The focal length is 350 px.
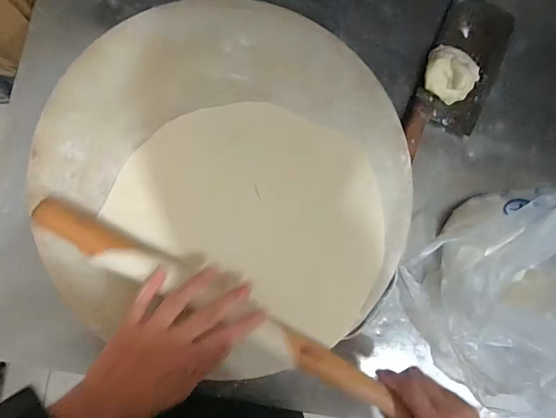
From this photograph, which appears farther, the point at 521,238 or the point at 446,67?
the point at 446,67

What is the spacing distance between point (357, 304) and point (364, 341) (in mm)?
168

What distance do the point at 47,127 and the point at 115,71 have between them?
0.259 feet

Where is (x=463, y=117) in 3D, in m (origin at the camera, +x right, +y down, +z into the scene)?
(0.267, -0.131, 0.515)

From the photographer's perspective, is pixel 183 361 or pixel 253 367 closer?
pixel 183 361

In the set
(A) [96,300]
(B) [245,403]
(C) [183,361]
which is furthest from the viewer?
(B) [245,403]

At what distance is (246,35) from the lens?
34.7 centimetres

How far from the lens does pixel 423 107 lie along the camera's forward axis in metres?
0.501

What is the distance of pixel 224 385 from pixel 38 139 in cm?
35.8

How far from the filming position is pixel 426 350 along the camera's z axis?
513 millimetres

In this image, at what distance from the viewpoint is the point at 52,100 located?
0.320 m

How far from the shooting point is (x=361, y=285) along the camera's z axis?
0.368m

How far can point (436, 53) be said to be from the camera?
0.484 m

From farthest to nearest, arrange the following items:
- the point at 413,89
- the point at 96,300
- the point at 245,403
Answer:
the point at 413,89, the point at 245,403, the point at 96,300

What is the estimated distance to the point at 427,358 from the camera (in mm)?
509

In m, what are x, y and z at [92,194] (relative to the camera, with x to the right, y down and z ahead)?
(-0.172, -0.013, 0.325)

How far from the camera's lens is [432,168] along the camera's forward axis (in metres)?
0.524

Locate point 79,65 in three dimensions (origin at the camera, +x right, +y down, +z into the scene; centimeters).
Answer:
(-18.1, -13.0, 32.2)

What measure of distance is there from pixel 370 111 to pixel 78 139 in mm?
288

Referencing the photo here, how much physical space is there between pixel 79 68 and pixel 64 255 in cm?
17.0

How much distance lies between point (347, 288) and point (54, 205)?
0.949 feet

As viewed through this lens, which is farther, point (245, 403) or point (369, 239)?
point (245, 403)

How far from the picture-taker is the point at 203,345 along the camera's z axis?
307 mm
